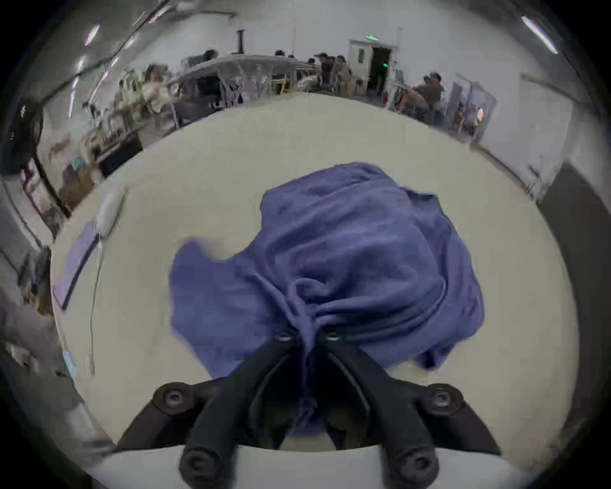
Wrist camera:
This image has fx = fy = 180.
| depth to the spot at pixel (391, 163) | 31 centimeters |
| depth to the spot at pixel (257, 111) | 51 centimeters |
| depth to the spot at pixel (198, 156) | 30 centimeters |
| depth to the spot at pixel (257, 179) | 25 centimeters |
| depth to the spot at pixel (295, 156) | 29 centimeters |
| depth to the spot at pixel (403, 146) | 39 centimeters |
